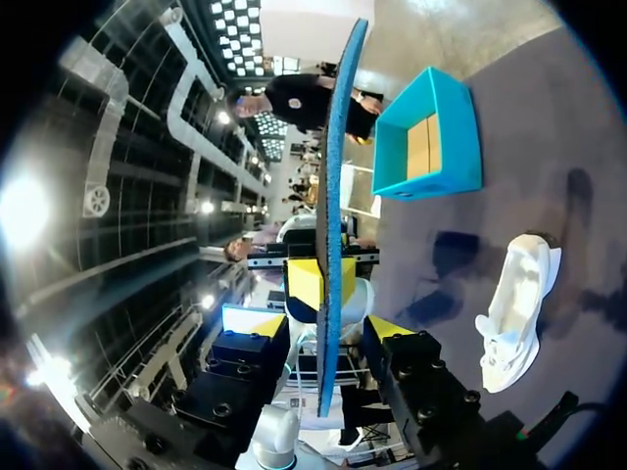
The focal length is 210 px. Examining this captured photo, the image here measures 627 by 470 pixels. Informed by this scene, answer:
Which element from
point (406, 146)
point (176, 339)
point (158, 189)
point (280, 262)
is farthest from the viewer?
point (176, 339)

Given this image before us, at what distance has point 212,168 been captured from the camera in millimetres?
6269

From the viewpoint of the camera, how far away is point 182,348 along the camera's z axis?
509.6 centimetres

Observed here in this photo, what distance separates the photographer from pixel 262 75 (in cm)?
545.4

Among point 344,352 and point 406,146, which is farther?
point 344,352

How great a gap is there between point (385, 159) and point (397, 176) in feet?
0.254

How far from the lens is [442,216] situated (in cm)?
51.3

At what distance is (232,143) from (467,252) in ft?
28.233

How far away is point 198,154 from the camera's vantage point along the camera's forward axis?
5381 mm

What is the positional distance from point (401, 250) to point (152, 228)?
603.7 cm

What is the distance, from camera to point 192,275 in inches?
237.88

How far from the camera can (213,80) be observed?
182.02 inches

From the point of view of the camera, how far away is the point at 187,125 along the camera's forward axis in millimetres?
4443

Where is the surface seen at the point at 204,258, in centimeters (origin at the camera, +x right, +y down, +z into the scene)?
(-447.8, 62.3, 655.1)

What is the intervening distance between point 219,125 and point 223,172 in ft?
6.109

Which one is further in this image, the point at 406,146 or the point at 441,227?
the point at 406,146

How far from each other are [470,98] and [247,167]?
8373 mm

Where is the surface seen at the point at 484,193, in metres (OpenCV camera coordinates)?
(0.353, -0.107, 0.355)

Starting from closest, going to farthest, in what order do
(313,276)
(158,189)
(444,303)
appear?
(313,276), (444,303), (158,189)

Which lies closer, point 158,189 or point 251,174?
point 158,189

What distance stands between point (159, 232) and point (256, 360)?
6395 millimetres

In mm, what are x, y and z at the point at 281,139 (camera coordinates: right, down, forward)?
(-1833, -4082, 7453)

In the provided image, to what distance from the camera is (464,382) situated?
1.033 feet
